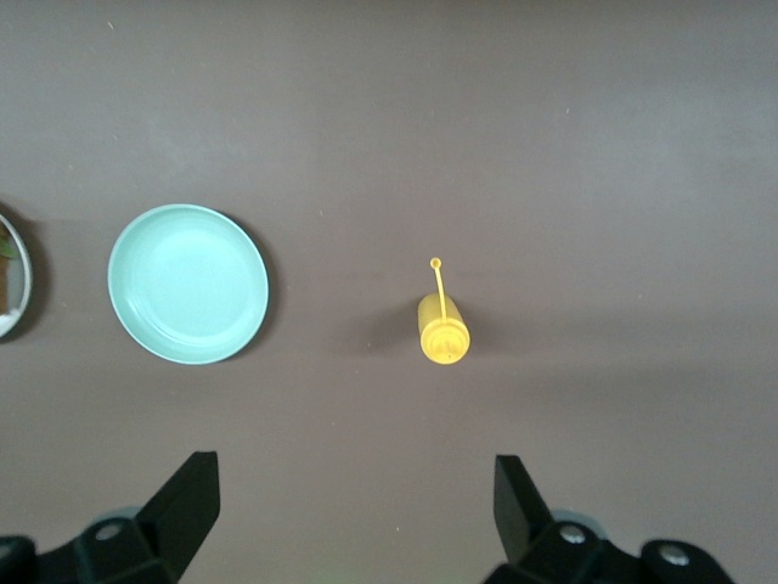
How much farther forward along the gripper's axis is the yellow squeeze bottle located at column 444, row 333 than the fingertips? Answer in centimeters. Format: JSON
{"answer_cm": 28.3}

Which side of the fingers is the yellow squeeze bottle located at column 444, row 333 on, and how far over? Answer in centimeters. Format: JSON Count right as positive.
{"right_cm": 6.3}

